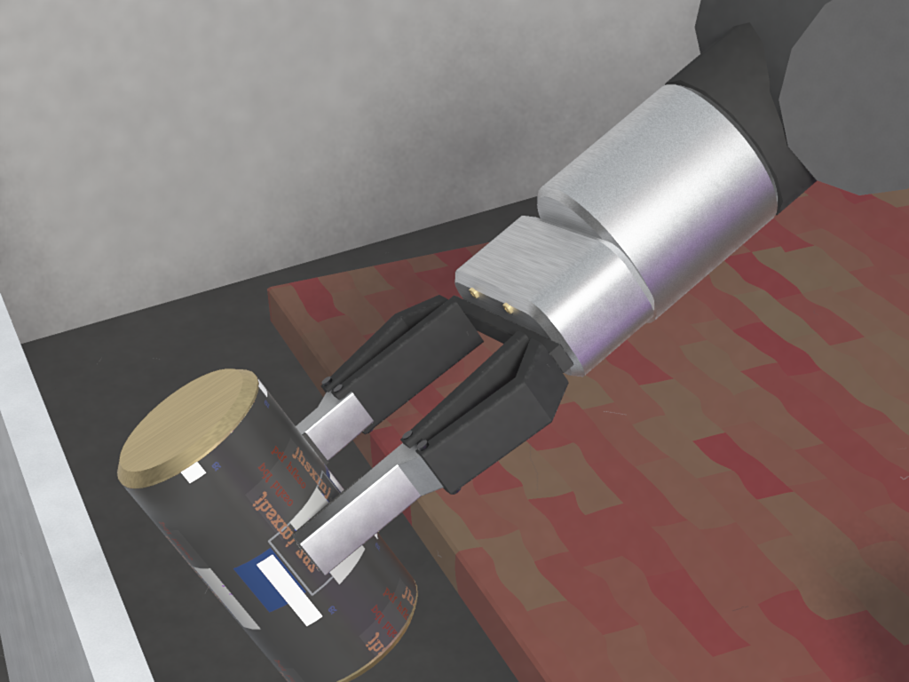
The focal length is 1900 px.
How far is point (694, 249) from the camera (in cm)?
76.8
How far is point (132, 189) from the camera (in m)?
3.295
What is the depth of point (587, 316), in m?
0.740
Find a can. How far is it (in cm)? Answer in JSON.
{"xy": [246, 519], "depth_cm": 71.7}
